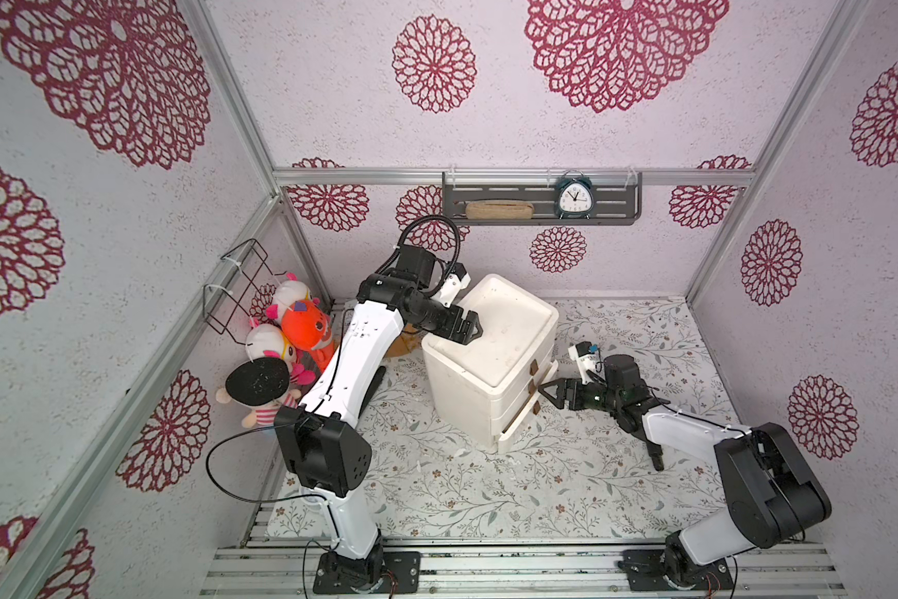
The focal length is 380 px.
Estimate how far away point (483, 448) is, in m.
0.926
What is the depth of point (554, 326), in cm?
85.3
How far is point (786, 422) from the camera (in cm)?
88.4
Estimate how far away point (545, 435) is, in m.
0.945
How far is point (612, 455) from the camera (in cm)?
91.5
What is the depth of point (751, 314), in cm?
100.6
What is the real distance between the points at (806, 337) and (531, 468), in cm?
66.8
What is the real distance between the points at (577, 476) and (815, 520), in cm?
47.7
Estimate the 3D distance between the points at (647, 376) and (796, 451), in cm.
58.3
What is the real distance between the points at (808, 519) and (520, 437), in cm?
57.7
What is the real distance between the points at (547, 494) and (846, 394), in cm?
62.3
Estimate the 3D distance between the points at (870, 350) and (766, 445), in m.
0.387
